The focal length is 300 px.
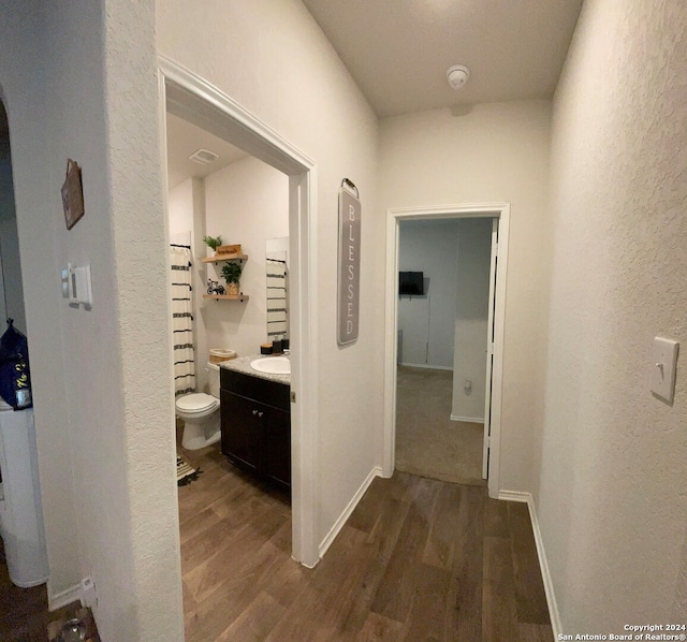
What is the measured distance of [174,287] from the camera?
3174 mm

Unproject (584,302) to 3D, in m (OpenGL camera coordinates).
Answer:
(0.91, 0.07, -1.15)

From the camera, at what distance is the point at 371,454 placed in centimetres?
238

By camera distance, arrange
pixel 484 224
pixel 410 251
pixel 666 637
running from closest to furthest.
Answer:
pixel 666 637 → pixel 484 224 → pixel 410 251

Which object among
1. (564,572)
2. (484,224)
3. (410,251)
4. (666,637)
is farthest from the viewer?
(410,251)

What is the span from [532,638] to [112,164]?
2.15 meters

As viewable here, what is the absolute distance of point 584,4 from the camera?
128cm

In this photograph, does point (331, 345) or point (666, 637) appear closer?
point (666, 637)

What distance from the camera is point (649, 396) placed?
66cm

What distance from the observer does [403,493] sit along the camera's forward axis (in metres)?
2.22

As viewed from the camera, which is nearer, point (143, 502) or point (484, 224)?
point (143, 502)

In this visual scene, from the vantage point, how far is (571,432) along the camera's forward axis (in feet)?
3.99

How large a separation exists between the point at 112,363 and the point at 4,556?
80.3 inches

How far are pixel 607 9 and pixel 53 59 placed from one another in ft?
5.95

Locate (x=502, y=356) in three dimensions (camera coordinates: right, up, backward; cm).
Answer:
(112, -25, -213)

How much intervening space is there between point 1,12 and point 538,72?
248 centimetres

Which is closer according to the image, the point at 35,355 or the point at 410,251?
the point at 35,355

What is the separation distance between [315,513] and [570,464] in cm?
120

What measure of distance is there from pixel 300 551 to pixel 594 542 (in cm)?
132

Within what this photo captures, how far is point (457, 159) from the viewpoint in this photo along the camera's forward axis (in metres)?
2.11

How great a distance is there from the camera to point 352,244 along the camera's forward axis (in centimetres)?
185

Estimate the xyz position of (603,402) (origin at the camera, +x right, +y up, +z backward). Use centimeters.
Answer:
(78, -24, -92)

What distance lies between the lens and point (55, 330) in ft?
4.22
